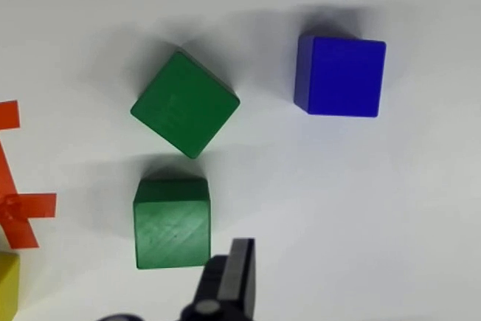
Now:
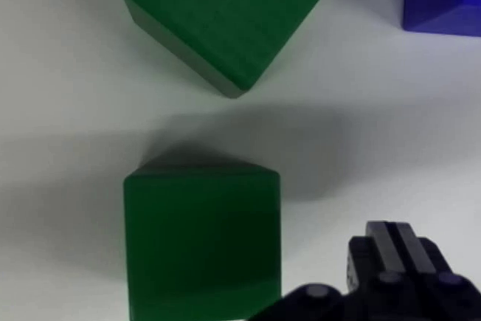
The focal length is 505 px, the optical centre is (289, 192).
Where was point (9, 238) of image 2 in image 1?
[72, 215]
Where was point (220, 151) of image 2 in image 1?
[186, 171]
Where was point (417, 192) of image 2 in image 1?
[302, 194]
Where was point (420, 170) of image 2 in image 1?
[304, 182]
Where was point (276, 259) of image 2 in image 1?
[208, 237]
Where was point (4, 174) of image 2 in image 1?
[69, 183]
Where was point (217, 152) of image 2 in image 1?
[184, 172]
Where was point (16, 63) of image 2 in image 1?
[74, 125]
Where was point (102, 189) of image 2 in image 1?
[121, 191]
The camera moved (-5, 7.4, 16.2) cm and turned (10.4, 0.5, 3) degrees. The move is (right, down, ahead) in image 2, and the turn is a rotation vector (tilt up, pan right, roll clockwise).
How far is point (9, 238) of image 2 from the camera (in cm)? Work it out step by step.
Same point in image 1: (72, 215)
Lens distortion: small
With the camera's turn undone = (72, 215) rotated by (-10.4, -0.5, -3) degrees = (65, 321)
Shift in y = 321 - 238 = 83 px
Pixels from centre = 321 - 192 = 129 px
Depth = (focal length * move down - pixels from centre * move ahead) / shift = (505 * 7.4 - 129 * 16.2) / 83 = (3737 - 2089.8) / 83 = 1647.2 / 83 = 19.8 cm
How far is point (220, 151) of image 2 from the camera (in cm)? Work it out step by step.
Same point in image 1: (186, 171)
Lens distortion: small
With the camera's turn undone = (186, 171) rotated by (-10.4, -0.5, -3) degrees = (182, 269)
Shift in y = 269 - 151 = 118 px
Pixels from centre = 269 - 192 = 77 px
Depth = (focal length * move down - pixels from centre * move ahead) / shift = (505 * 7.4 - 77 * 16.2) / 118 = (3737 - 1247.4) / 118 = 2489.6 / 118 = 21.1 cm
